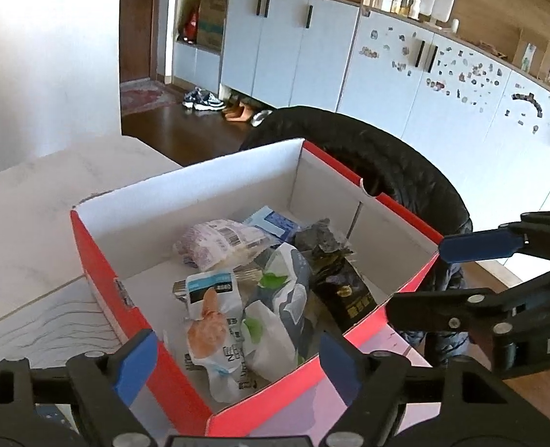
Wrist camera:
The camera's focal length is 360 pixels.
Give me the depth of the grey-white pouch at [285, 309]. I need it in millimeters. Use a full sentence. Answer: Looking through the camera, the grey-white pouch at [285, 309] is about 257 mm away.
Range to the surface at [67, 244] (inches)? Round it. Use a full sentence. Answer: The surface at [67, 244] has a depth from the camera of 15 in.
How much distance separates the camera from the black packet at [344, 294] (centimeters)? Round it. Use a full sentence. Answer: Relative to the camera, the black packet at [344, 294] sits at a depth of 30 cm.
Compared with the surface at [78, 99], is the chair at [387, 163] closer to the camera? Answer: yes
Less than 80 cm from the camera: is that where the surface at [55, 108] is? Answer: no
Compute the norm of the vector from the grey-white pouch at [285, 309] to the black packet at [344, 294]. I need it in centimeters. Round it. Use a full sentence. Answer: From the grey-white pouch at [285, 309] to the black packet at [344, 294] it is 7 cm.
